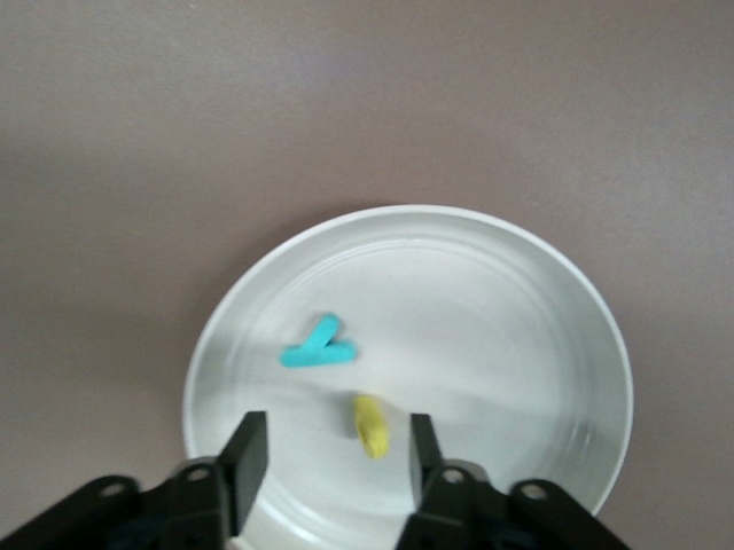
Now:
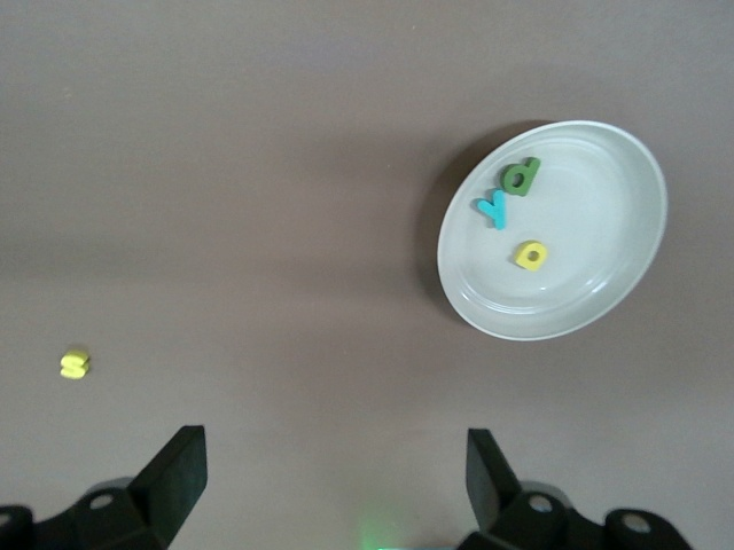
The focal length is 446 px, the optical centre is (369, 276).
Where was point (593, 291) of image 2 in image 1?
hidden
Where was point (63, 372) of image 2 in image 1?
out of view
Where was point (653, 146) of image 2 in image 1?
[616, 291]
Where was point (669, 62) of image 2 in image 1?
[643, 155]
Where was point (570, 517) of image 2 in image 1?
on the gripper
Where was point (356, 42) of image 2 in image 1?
[94, 16]
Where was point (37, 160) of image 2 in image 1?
out of view
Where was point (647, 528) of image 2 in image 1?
on the gripper
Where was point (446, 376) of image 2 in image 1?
out of view
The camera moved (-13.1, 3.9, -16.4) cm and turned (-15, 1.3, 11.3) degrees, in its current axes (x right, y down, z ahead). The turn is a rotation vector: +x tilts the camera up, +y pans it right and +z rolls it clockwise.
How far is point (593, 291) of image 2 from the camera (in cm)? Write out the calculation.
Match in image 1: hidden, so can't triangulate
Depth by eye ~ 41.7 cm
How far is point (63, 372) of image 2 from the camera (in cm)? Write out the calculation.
Match in image 1: out of view, so can't triangulate
Depth by eye ~ 39.4 cm
